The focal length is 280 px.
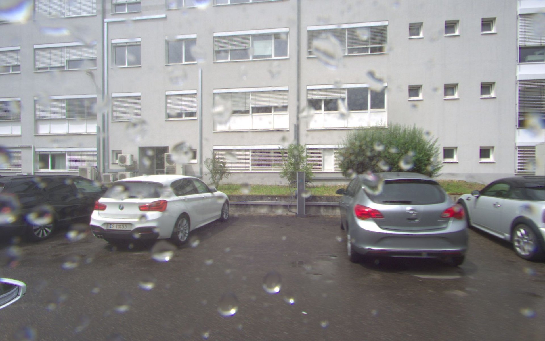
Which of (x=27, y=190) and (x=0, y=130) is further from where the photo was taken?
(x=0, y=130)

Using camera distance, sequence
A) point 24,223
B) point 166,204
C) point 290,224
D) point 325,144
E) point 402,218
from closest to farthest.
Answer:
point 402,218, point 166,204, point 24,223, point 290,224, point 325,144

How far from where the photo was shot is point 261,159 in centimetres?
1874

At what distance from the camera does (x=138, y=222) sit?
520 cm

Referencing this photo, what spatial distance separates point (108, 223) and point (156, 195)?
1006 millimetres

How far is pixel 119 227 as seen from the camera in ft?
17.5

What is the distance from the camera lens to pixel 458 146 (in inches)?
551

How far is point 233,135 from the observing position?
1564 cm

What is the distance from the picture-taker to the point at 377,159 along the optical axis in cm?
1020

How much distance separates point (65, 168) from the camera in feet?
57.6

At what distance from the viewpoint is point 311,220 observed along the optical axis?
8.57 metres

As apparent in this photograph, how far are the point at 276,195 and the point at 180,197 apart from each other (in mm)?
4361

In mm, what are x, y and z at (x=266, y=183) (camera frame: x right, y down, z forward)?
(-352, 389, 15363)

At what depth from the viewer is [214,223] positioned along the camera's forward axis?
8.15 metres

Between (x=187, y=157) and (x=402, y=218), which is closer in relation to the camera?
(x=402, y=218)

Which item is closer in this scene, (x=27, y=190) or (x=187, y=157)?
(x=27, y=190)

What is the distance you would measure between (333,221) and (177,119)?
37.6 ft

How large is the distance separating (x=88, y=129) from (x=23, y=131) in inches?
176

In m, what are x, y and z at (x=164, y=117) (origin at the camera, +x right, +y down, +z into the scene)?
(-6.32, -3.23, 16.22)

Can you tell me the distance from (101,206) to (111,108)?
13.6 m

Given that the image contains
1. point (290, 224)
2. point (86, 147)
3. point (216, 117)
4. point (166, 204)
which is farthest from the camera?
point (86, 147)

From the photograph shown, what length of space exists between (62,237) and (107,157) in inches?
454

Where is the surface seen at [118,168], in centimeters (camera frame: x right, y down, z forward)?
(-920, -44, 1664)
